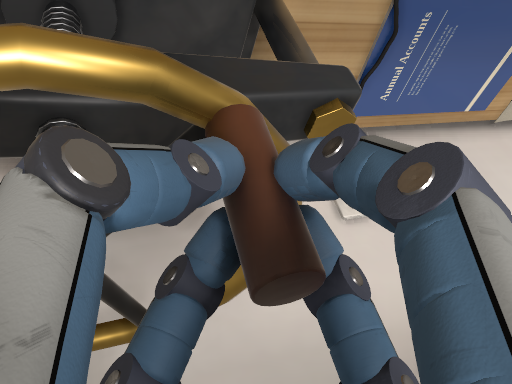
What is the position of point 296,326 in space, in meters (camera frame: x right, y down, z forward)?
(0.049, 0.162, 0.515)

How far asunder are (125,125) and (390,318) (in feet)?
1.410

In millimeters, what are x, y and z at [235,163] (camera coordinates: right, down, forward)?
(-6, -8, 121)

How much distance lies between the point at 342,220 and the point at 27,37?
556 mm

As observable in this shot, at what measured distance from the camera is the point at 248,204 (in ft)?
0.403

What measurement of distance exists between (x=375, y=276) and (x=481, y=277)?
55.1 cm

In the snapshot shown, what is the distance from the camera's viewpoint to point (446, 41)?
631 mm

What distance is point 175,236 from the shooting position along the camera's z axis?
56.2 centimetres

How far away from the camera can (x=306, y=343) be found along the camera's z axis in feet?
1.653

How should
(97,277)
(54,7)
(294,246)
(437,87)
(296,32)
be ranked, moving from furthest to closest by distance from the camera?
(437,87), (296,32), (54,7), (294,246), (97,277)

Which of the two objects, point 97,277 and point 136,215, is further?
point 136,215

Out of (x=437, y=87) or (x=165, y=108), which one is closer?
(x=165, y=108)

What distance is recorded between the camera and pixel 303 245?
0.378ft

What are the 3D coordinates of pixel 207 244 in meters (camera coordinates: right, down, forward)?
(-0.015, 0.016, 0.133)

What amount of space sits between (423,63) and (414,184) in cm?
65.2

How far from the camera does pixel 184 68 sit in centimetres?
13.7

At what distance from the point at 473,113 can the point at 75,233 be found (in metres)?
0.870

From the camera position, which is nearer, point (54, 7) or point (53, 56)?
point (53, 56)

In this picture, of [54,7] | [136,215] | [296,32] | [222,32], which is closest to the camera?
[136,215]

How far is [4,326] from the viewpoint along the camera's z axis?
49 millimetres

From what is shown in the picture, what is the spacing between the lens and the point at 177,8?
36.5cm

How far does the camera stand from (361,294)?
12.9 centimetres

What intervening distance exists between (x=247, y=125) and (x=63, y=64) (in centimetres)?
5.7
